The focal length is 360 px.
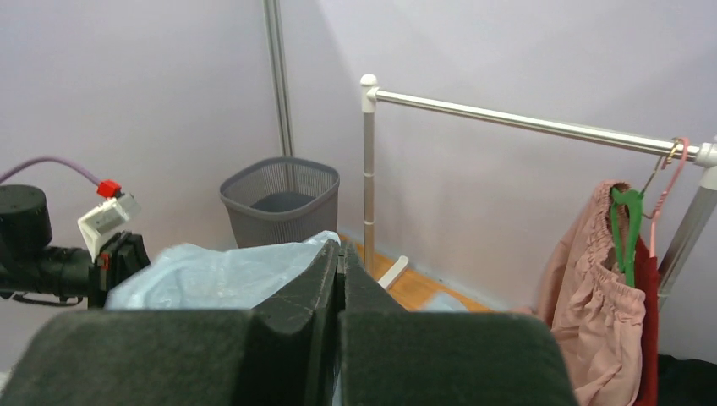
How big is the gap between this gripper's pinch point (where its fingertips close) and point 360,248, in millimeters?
980

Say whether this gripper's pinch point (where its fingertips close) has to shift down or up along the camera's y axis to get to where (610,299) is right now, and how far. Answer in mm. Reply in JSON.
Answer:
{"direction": "down", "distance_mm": 93}

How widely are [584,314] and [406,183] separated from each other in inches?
21.47

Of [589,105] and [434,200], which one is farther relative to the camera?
[434,200]

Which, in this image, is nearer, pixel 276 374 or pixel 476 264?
pixel 276 374

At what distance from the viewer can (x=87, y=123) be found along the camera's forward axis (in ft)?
2.42

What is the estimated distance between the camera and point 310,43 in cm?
94.6

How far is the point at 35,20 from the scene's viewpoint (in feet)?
2.07

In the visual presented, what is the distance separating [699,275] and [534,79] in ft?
1.47

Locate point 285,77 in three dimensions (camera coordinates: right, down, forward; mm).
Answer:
(-203, -361, 1057)

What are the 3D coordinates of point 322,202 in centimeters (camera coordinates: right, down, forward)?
(-7.2, 0.3, 81.5)

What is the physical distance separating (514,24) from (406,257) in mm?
632

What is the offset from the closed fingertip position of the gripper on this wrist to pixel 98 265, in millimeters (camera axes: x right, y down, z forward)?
(-284, 53, 258)

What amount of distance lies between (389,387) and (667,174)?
2.509 feet

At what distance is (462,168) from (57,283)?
2.418ft

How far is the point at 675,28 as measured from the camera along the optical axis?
51.8cm

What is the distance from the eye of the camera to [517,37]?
0.65 metres

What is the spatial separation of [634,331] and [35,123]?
97.6 cm

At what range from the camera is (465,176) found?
0.83 meters

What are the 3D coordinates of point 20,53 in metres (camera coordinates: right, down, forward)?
(-0.585, -0.258, 0.631)

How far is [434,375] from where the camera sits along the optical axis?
1.17 inches

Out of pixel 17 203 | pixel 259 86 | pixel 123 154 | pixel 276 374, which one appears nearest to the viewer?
pixel 276 374

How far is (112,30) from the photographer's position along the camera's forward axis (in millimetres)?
719

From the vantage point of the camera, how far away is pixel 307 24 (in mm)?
924

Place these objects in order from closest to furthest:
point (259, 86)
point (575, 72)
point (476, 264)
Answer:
1. point (575, 72)
2. point (476, 264)
3. point (259, 86)

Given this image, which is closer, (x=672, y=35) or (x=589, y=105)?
(x=672, y=35)

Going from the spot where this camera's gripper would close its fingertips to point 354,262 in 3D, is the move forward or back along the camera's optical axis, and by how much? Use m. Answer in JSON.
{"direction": "back", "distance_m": 0.034}
